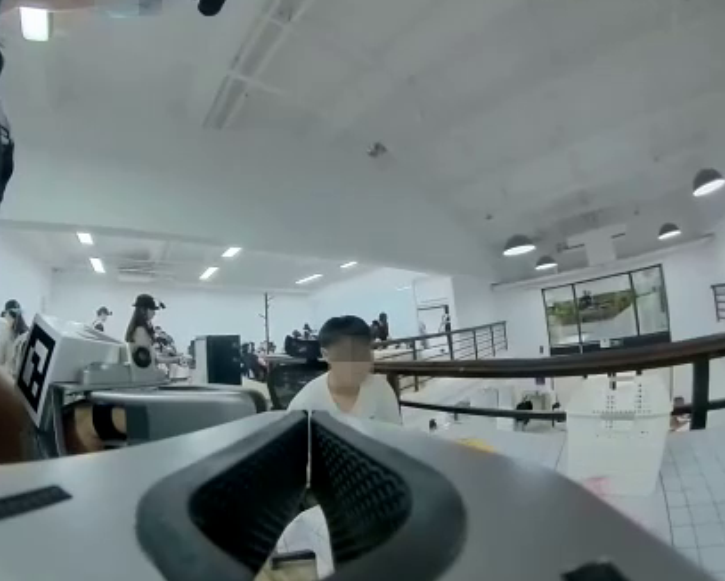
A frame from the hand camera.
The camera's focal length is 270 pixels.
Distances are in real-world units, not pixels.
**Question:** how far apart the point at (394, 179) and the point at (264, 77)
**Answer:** Approximately 2610 mm.

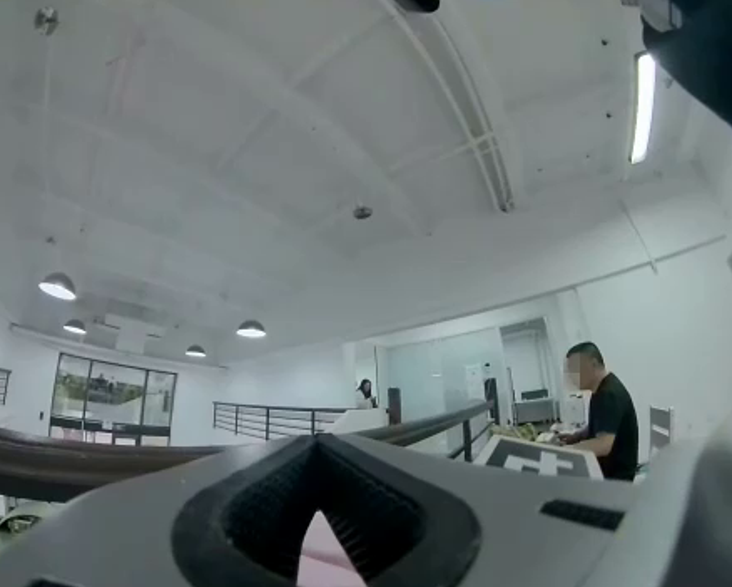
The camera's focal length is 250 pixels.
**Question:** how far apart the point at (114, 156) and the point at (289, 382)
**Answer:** Approximately 4998 mm.

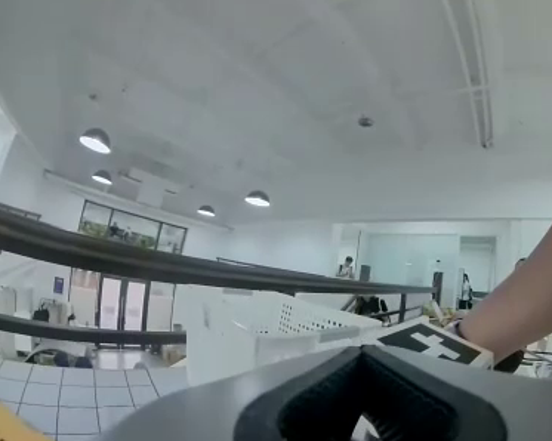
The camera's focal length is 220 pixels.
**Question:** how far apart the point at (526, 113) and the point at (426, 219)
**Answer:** Approximately 2259 mm.

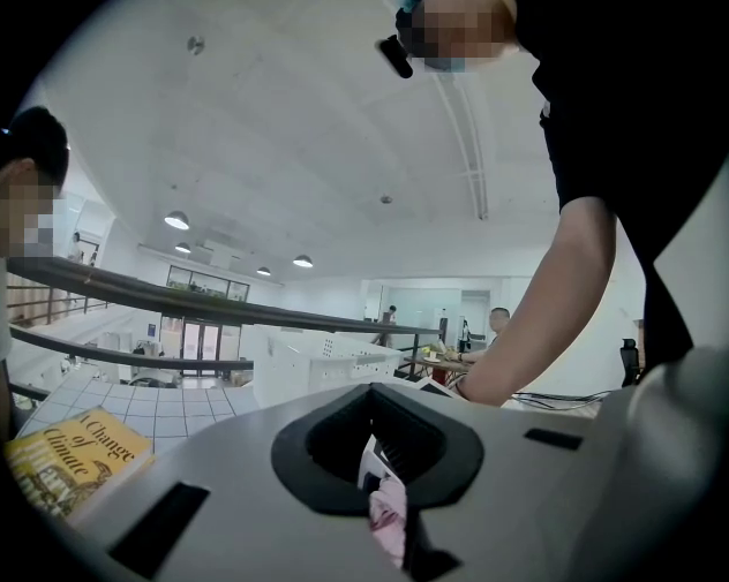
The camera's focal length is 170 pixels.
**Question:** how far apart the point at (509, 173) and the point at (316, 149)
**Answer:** Approximately 3159 mm.

